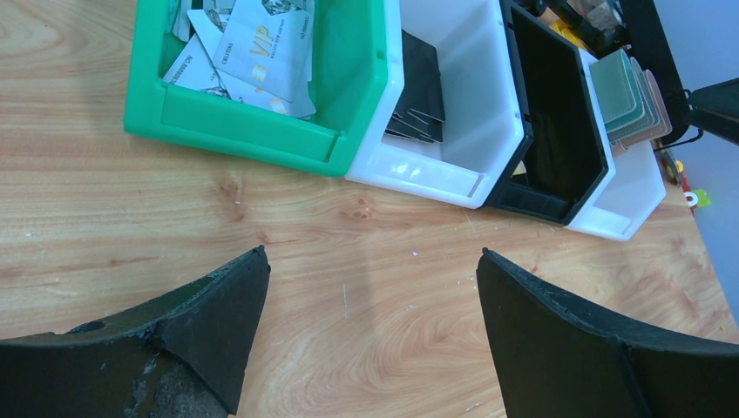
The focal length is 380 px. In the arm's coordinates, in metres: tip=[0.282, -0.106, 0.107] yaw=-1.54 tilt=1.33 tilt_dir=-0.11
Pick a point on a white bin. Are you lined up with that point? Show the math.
White bin: at (447, 171)
Spot straight below the gripper: (290, 295)
Error right in the image: about 0.091 m
Error up in the image: about 0.091 m
Image right, in the arm's axes = (cos(yaw), sin(yaw)) = (cos(-1.54), sin(-1.54)) = (0.031, -1.000)
Image up, in the arm's axes = (-sin(yaw), cos(yaw)) = (1.000, 0.031)
Move = error right * image right + error up * image up = 0.091 * (0.031, -1.000) + 0.091 * (1.000, 0.031) = (0.094, -0.088) m
Target = tip + move = (0.282, -0.106) + (0.094, -0.088) = (0.376, -0.194) m
Distance to move = sqrt(0.094^2 + (-0.088)^2) = 0.129 m
Lined up (within 0.02 m)? 0.129 >= 0.02, so no
